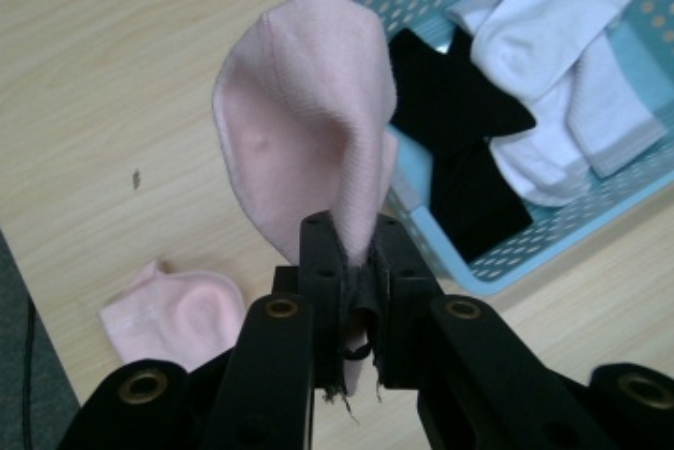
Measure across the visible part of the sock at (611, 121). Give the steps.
Physical span ≈ 8.5 cm
Edges: (577, 68), (633, 156)
Span in the image = √((633 - 577)² + (156 - 68)²) = 104 px
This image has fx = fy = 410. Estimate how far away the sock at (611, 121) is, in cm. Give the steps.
Distance from the camera = focal length × physical span / span in the image = 410 × 8.5 / 104 = 33.5 cm
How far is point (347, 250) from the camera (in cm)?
9.9
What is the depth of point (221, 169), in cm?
33.0
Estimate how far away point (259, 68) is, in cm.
9.7
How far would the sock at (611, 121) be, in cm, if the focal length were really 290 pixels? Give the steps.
Distance from the camera = focal length × physical span / span in the image = 290 × 8.5 / 104 = 23.7 cm
